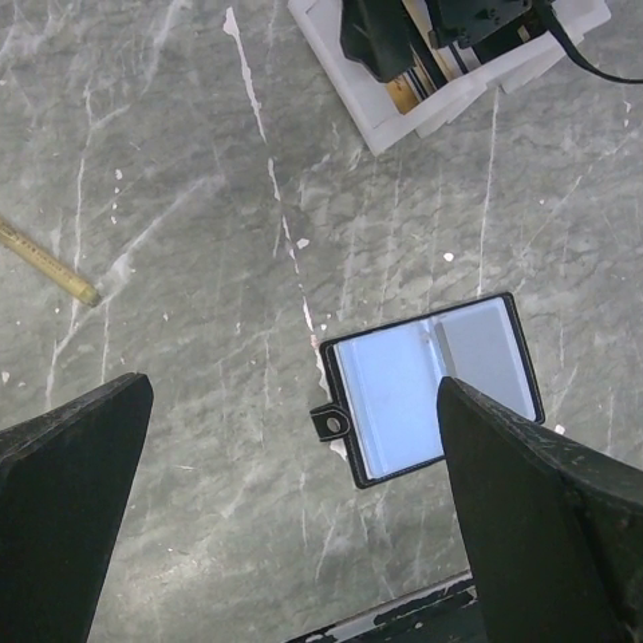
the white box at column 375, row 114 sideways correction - 4 cm right
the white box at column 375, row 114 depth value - 35 cm
